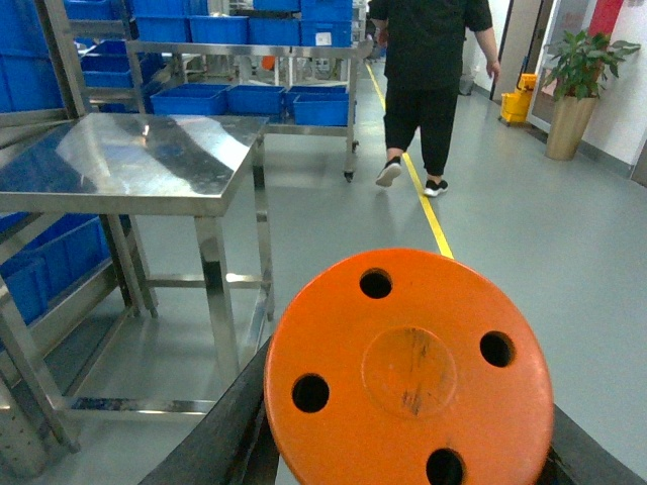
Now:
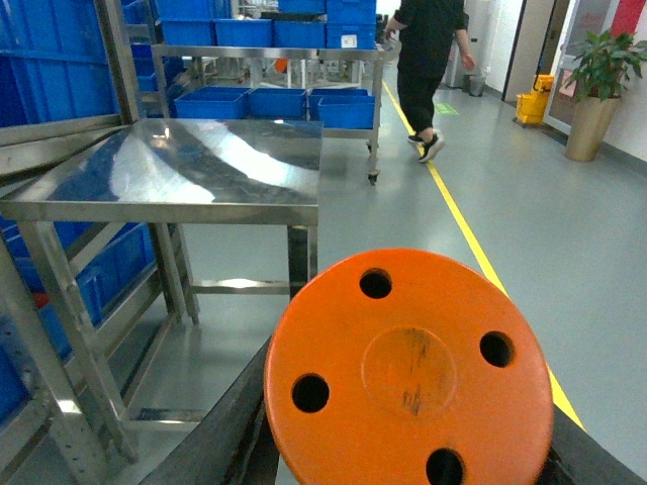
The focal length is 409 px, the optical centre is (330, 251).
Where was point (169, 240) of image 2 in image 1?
[123, 236]
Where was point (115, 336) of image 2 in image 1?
[62, 328]
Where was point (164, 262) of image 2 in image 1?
[119, 256]
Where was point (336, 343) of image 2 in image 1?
moved
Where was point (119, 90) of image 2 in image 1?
[63, 84]
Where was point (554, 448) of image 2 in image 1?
on the gripper
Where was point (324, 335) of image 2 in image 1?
moved
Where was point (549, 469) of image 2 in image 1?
on the gripper
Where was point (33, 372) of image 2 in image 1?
out of view
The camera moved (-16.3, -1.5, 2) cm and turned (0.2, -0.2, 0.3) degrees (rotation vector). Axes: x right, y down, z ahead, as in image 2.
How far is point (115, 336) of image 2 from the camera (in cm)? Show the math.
In image 1: (62, 328)
Lens distortion: small
With the camera's turn undone = (62, 328) rotated by (-0.2, 0.2, -0.3) degrees = (64, 331)
Shift in x = 64 - 115 = -51 px
Pixels from centre = 64 - 330 = -266 px
Depth = (focal length × move right - pixels from centre × move ahead) / shift = (409 × (-16.3) - (-266) × 2) / (-51) = (-6666.7 - (-532)) / (-51) = -6134.7 / (-51) = 120.3 cm
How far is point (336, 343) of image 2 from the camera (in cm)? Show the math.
In image 1: it moved, so can't triangulate
Estimated depth ≈ 6.7 cm
